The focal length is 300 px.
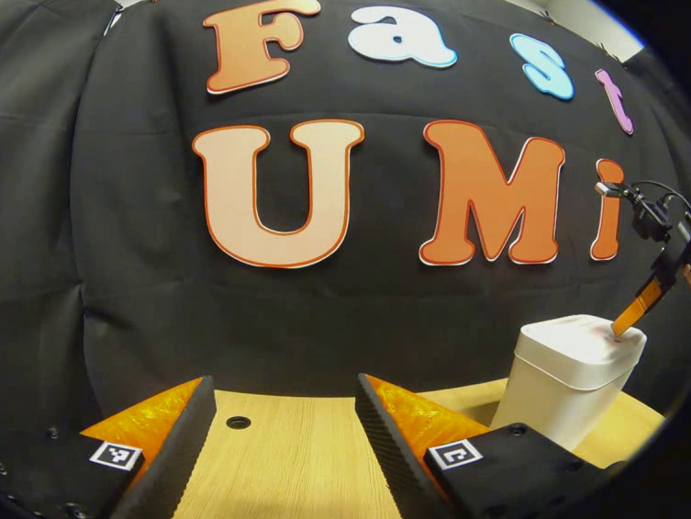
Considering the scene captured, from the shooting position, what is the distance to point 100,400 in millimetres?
365

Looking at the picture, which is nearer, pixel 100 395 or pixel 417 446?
pixel 417 446

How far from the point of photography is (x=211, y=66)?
45.5 cm

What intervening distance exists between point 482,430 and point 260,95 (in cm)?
62.1

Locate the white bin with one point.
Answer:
(566, 380)

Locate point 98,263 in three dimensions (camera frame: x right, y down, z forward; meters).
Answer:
(-0.461, 0.011, 0.411)

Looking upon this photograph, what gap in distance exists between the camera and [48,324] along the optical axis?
295mm

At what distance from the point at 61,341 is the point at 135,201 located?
13.73 inches

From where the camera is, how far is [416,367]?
0.631 m

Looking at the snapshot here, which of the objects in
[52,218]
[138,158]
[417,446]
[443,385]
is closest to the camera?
[417,446]

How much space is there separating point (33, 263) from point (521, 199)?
0.930 meters

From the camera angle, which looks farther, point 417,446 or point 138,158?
point 138,158

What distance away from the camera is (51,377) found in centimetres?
27.5

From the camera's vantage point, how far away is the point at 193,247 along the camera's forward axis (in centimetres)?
53.2

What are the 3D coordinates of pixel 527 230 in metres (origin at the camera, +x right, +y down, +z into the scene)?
(0.389, -0.065, 0.534)

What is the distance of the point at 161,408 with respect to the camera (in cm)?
9.4

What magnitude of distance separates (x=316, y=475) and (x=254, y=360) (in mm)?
317

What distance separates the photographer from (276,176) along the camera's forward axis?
1.677 ft
